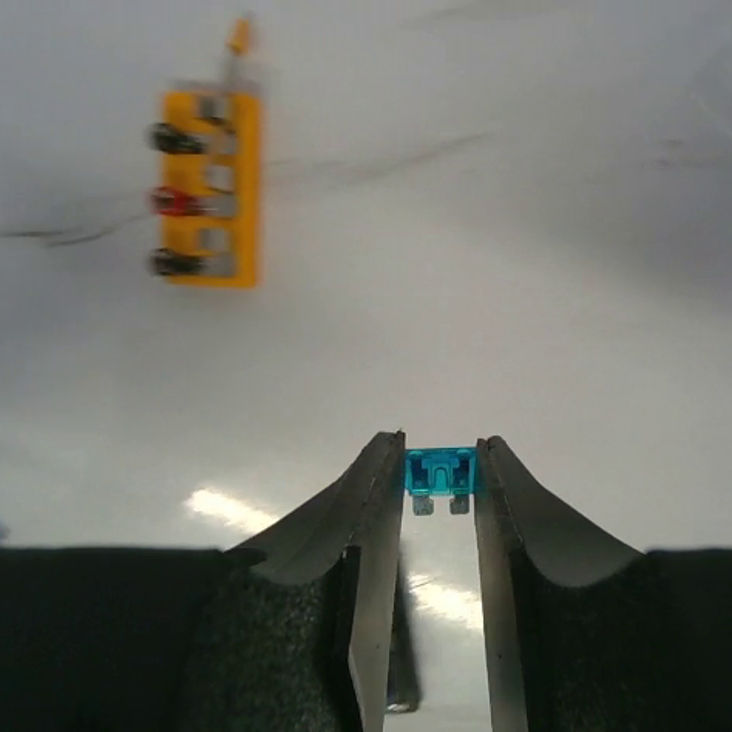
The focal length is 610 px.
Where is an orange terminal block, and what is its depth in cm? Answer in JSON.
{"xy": [207, 135], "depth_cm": 23.3}
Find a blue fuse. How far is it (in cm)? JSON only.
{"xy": [437, 471], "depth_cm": 14.8}
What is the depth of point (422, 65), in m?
0.232
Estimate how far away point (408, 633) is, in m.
0.269
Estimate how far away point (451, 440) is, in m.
0.253
